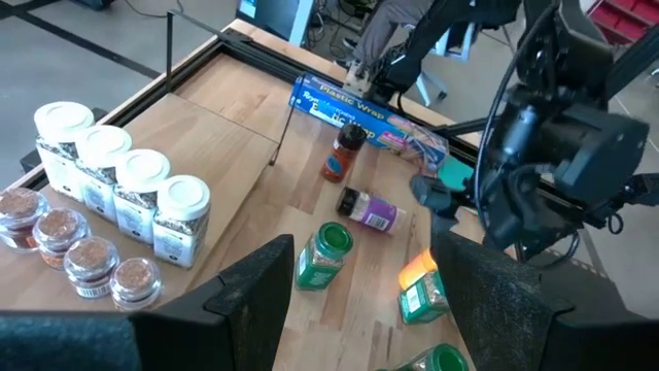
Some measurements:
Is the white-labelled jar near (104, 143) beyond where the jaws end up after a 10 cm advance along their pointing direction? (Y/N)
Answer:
Y
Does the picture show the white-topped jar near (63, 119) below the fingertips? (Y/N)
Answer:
N
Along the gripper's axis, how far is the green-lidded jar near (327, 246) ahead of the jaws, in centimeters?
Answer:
24.1 cm
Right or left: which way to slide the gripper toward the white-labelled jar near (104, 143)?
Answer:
left
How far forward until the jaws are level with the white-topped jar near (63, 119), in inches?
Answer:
8.5 in
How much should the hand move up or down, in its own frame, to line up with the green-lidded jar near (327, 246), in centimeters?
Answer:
13.9 cm down
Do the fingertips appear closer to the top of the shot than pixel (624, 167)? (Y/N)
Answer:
N
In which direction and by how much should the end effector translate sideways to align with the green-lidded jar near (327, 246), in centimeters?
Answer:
1.5 cm to the left
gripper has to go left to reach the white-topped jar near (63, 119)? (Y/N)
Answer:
Y
